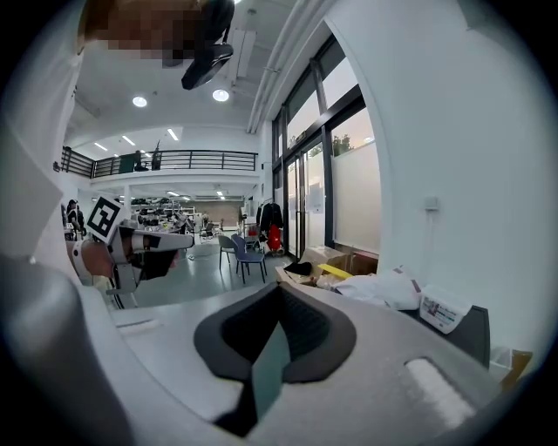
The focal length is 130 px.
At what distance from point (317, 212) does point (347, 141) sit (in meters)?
1.159

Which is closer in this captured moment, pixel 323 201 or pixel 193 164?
pixel 323 201

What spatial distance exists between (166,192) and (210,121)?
3410 mm

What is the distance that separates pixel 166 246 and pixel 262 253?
10.565 ft

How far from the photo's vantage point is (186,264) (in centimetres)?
268.2

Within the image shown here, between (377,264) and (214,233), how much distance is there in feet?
17.379

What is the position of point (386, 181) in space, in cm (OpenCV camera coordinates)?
(80.7, -28.7, 80.2)

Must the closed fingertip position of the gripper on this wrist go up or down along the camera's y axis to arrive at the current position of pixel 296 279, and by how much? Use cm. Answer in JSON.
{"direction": "down", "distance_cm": 56.4}

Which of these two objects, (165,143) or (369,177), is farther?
(165,143)

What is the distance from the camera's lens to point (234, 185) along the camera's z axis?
5088 millimetres

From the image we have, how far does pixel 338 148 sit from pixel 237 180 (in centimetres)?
394.1

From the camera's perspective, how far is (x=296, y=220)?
272.5 centimetres

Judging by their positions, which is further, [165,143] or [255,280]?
[165,143]

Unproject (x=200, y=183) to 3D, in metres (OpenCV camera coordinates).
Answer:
(-2.905, -1.390, 4.490)

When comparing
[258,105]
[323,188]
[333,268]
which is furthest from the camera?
[258,105]

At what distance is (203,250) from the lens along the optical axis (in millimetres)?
3772

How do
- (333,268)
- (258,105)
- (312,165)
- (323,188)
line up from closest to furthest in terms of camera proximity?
(333,268) → (323,188) → (312,165) → (258,105)

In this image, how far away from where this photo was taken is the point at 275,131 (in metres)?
4.017

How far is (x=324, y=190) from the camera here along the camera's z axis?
192.2 centimetres

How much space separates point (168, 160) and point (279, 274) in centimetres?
565.4

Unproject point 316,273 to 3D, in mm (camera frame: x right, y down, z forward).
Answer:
(418, 580, 1337)

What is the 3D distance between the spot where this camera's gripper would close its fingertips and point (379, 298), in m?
0.442

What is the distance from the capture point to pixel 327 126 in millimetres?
1723

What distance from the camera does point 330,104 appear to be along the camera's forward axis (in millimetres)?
1612

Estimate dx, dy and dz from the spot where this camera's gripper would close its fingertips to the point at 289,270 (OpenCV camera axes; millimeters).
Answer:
(146, 543, 1398)

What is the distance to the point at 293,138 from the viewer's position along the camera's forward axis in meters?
2.591

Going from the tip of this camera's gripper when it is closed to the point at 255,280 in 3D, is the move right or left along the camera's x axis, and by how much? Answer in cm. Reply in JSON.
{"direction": "left", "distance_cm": 38.5}
